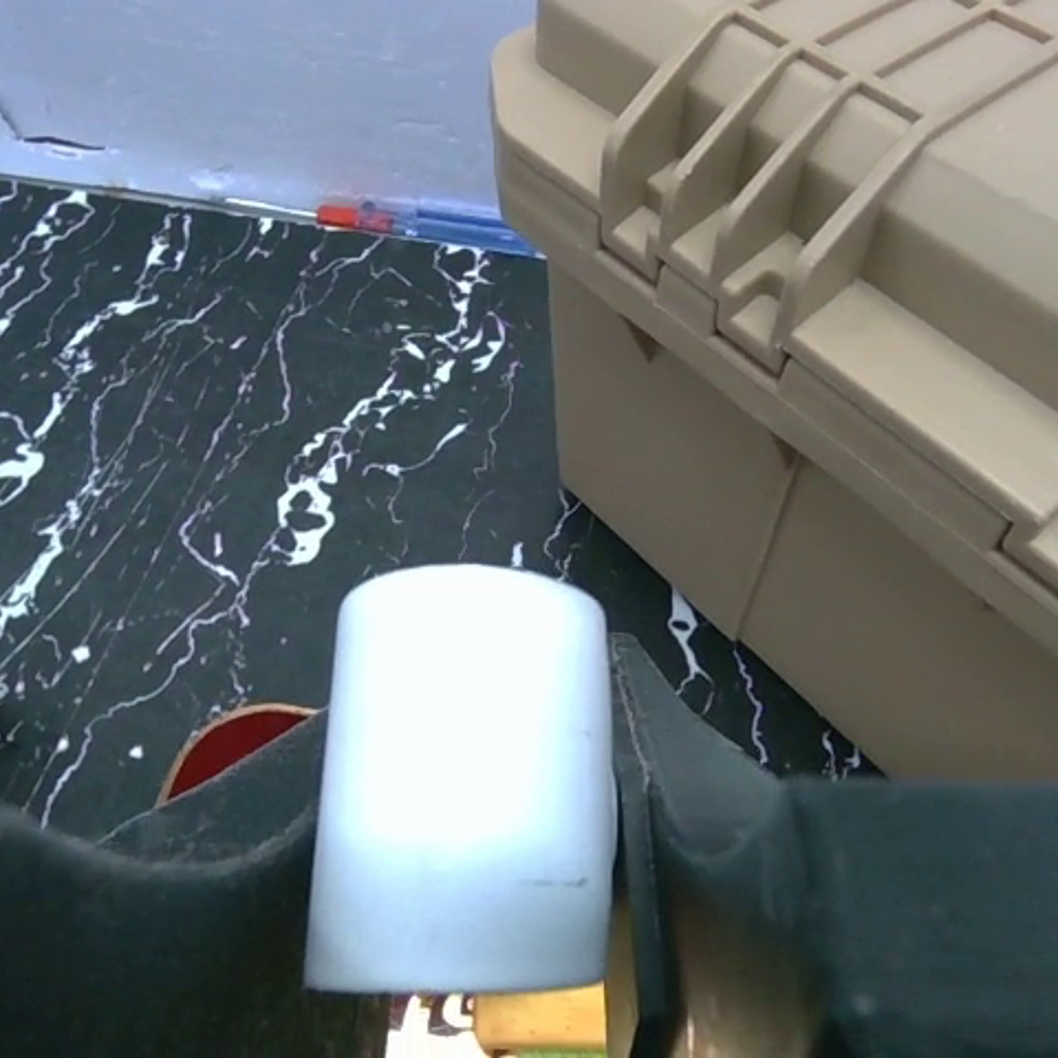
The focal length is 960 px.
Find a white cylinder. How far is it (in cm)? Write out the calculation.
Location: (463, 869)
Opposite edges: (456, 991), (480, 566)
Size in the image = √((480 − 456)² + (991 − 566)²) = 426 px
Physical size ≈ 3.9 cm
Distance = focal length × physical size / size in the image = 960 × 3.9 / 426 = 8.8 cm
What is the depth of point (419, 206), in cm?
50.6
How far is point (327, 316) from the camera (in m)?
0.46
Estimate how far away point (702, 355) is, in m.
0.23
